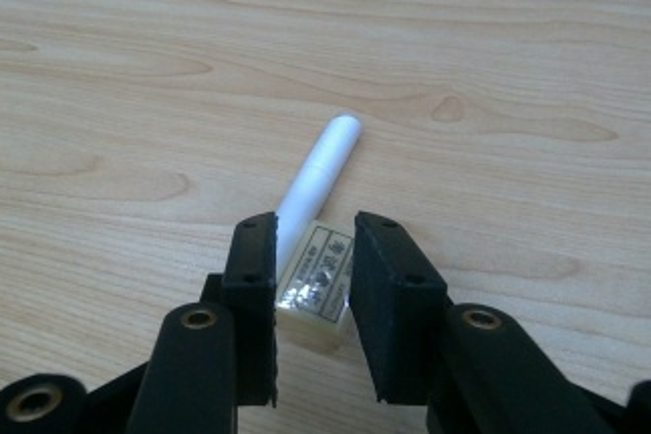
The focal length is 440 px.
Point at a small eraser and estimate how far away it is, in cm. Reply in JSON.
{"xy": [311, 295], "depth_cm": 12.6}
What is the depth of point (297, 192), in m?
0.15
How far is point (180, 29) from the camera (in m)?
0.22
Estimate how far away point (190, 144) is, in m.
0.18
